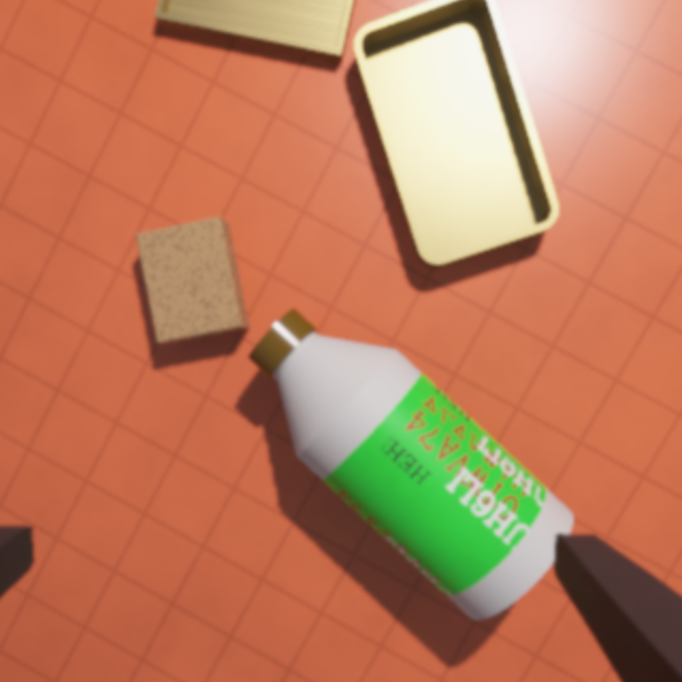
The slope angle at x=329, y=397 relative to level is 33 deg.
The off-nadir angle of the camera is 3 deg.
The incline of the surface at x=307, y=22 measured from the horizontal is 0 deg.
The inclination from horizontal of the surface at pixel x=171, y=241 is 0 deg.
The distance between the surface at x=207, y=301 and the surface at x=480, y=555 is 16 centimetres.
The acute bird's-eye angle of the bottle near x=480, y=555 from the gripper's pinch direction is 42 deg.
